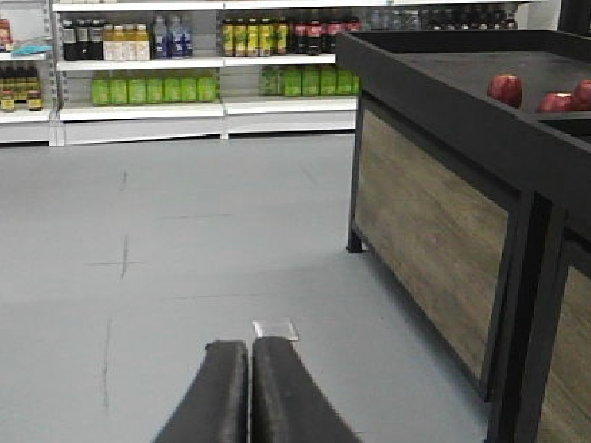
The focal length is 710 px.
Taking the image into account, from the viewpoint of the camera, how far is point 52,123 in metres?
3.774

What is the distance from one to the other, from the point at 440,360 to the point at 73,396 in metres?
0.947

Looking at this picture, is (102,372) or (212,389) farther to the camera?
(102,372)

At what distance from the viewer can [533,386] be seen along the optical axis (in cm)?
137.5

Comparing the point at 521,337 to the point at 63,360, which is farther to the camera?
the point at 63,360

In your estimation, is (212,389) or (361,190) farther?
(361,190)

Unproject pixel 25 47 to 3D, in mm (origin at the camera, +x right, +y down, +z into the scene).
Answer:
(-1474, -950, 3767)

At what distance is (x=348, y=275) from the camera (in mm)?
2399

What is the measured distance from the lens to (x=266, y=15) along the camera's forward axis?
4.110 meters

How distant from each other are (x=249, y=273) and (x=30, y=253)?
808 mm

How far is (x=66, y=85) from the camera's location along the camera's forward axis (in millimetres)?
4051

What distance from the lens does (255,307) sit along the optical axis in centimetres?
217.3

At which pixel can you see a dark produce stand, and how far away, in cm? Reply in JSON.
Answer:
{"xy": [430, 223], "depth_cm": 183.7}

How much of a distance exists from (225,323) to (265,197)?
1.111 meters

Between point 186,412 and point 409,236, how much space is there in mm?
1927

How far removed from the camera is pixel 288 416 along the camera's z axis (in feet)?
0.299

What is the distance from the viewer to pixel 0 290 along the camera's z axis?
2186mm

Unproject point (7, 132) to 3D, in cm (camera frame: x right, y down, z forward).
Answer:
(-156.3, -48.7, 375.1)
